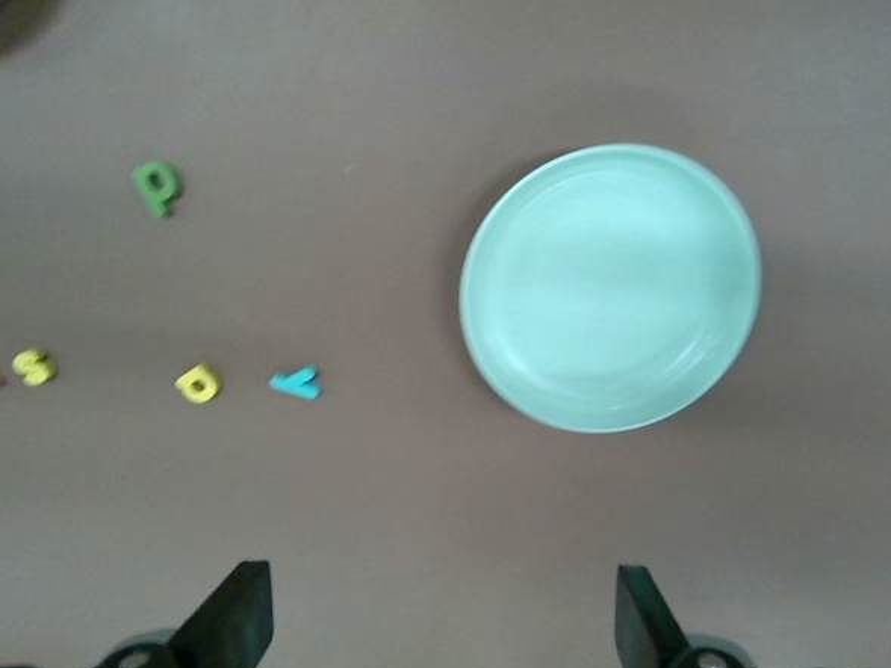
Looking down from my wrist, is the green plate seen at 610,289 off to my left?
no
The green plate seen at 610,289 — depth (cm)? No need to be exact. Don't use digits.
forty-one centimetres
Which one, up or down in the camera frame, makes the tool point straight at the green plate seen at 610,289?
up
